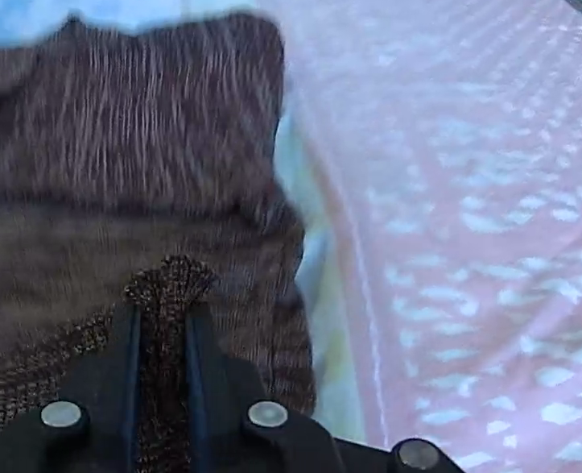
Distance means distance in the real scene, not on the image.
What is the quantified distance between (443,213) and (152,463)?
0.567 feet

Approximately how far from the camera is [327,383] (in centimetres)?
17.6

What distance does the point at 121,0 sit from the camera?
411 mm

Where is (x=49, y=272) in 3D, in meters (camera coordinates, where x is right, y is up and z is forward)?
(-0.103, -0.017, 0.196)

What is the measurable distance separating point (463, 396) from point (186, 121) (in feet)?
0.642

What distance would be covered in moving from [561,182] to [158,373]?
23.8 centimetres

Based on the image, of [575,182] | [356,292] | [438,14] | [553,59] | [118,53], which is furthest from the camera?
[438,14]

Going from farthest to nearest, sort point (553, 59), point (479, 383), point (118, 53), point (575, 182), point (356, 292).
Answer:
1. point (553, 59)
2. point (118, 53)
3. point (575, 182)
4. point (356, 292)
5. point (479, 383)

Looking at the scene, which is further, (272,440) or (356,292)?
(356,292)

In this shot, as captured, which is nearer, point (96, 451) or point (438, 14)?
point (96, 451)

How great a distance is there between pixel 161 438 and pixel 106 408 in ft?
0.168

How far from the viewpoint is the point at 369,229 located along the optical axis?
0.729 feet

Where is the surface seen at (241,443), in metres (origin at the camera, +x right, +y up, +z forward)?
(-0.006, -0.033, 0.074)

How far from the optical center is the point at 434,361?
0.599 feet

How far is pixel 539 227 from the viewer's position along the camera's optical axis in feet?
0.752

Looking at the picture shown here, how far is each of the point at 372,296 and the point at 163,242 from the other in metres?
0.092

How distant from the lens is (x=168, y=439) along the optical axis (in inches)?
4.80

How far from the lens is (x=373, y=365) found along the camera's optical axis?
0.181 meters

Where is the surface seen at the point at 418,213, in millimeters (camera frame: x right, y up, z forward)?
(61, 10, 231)

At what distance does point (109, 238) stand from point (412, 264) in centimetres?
13.5

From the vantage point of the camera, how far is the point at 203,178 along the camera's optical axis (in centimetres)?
23.4

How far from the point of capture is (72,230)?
0.700 ft

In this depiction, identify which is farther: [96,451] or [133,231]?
[133,231]
